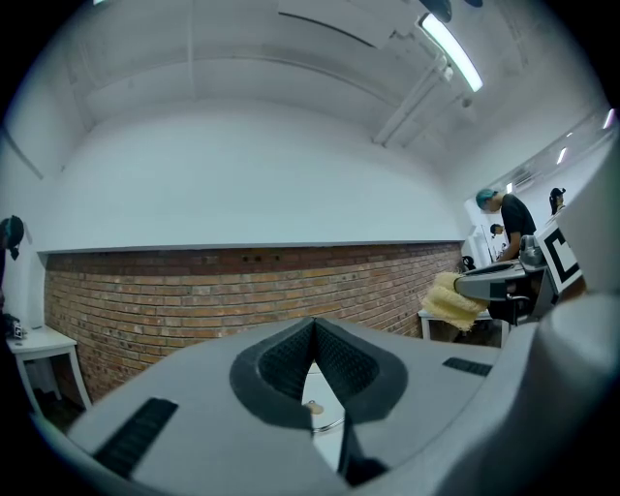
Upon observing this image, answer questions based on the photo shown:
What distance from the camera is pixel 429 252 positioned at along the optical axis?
4.925 feet

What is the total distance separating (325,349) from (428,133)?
320.0 cm

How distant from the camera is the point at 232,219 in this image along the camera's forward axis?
0.720 meters

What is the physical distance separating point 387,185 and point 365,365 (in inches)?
62.95

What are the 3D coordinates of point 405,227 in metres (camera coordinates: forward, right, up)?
(1.218, 0.867, 0.180)

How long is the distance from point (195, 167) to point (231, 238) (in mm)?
572

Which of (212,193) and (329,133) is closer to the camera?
(212,193)

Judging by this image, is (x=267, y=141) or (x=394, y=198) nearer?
(x=267, y=141)

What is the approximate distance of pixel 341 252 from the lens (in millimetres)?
1056

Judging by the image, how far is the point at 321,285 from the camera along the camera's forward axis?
92.8cm

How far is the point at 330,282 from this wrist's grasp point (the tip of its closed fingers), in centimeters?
87.4

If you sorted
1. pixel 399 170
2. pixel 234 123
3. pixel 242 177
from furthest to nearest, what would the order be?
1. pixel 399 170
2. pixel 234 123
3. pixel 242 177

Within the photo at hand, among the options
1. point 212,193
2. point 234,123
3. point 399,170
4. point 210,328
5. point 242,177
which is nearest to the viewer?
point 210,328

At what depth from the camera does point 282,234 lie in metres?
0.793

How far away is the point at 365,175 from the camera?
1229mm

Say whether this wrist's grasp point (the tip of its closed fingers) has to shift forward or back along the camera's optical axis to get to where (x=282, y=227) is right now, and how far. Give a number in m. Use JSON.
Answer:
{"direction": "forward", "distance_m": 0.696}

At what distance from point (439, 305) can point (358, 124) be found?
2.293m

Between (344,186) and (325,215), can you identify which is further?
(344,186)

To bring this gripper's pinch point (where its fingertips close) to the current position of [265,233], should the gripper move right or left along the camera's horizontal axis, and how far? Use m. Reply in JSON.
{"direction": "left", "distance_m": 0.255}

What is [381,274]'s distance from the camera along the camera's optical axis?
3.681ft

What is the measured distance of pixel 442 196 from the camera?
75.93 inches

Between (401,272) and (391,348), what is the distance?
141.8cm

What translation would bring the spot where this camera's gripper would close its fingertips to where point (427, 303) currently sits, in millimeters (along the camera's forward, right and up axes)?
(83, 180, -40)

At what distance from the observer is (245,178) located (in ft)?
2.670

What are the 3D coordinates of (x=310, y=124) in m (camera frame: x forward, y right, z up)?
(1.220, -0.015, 1.229)

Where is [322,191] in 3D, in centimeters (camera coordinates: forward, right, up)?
(98.5, 7.1, 38.7)

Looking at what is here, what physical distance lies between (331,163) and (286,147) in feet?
1.281
